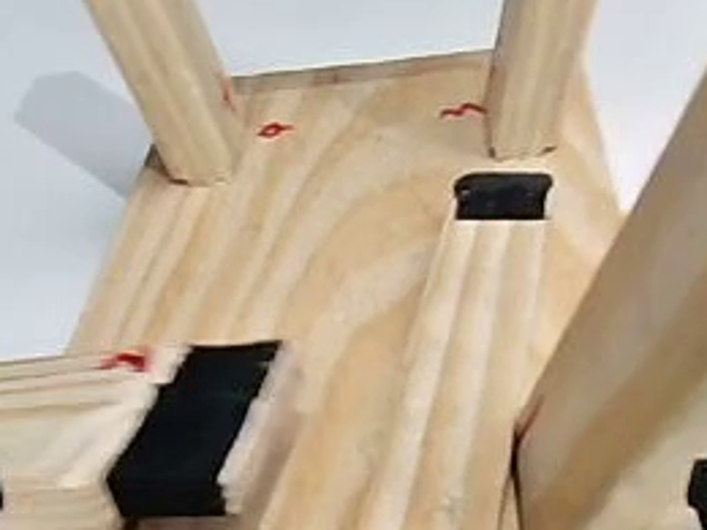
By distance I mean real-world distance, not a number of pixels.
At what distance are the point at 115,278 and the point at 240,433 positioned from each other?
0.329ft

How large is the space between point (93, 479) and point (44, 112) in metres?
0.258

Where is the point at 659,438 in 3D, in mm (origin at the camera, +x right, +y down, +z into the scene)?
(38, 21, 100)

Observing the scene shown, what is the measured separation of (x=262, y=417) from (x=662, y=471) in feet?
0.215

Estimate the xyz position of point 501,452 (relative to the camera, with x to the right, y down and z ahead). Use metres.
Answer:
(0.029, 0.036, 0.156)

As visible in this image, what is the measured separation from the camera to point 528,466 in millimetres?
140

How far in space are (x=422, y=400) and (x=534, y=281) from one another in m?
0.044

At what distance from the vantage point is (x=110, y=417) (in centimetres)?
14.6

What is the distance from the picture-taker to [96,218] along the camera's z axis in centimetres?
29.2

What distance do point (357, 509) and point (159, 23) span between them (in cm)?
13.5

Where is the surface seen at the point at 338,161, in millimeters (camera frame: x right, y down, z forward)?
(-4, -29, 249)

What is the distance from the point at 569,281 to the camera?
7.67 inches

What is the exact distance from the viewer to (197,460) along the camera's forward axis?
0.133 meters

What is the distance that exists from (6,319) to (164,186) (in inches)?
2.52

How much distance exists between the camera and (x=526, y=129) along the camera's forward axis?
0.234 meters

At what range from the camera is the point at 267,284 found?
0.690 ft

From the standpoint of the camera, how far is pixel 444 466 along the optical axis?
0.511ft

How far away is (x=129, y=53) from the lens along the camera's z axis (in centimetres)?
22.6
